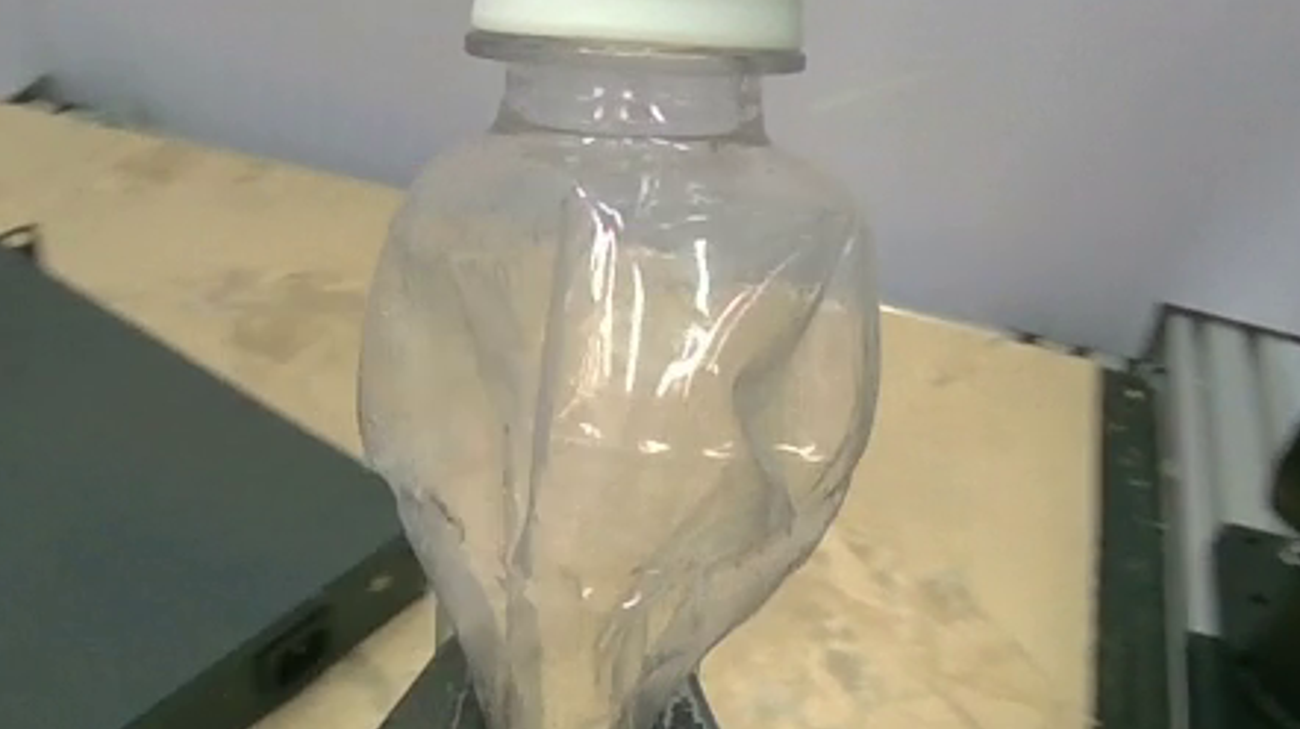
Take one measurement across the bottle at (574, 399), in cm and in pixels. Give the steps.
True size ≈ 5.2 cm
Edges: (360, 399), (872, 399)
Size in pixels = 872 − 360 = 512 px
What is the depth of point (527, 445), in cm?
11.3
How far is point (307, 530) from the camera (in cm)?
46.0
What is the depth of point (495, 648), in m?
0.115
